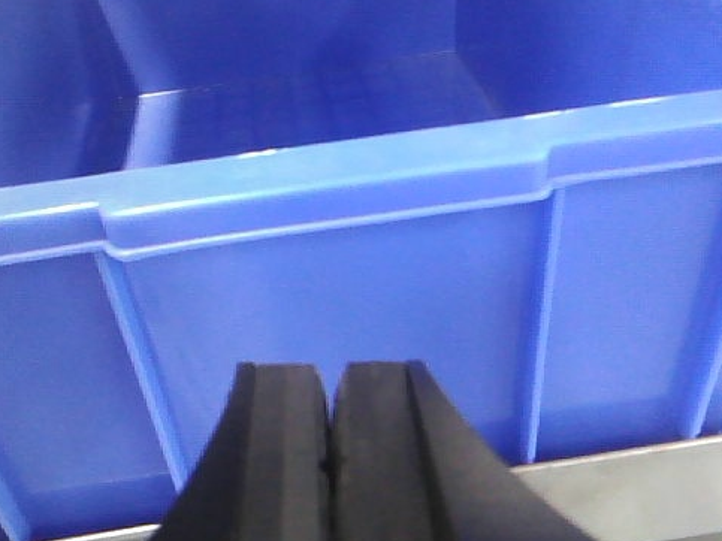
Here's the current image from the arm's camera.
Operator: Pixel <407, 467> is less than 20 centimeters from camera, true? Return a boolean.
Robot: True
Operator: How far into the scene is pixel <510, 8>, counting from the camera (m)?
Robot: Depth: 0.502 meters.
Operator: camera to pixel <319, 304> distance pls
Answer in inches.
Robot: I'd say 9.5 inches.
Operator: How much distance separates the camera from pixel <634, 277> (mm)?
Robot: 258 millimeters or so.
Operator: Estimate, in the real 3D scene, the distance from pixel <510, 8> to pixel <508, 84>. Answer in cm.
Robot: About 5.3 centimeters, straight-line.
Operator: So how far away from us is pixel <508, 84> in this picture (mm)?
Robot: I'd estimate 529 millimeters.
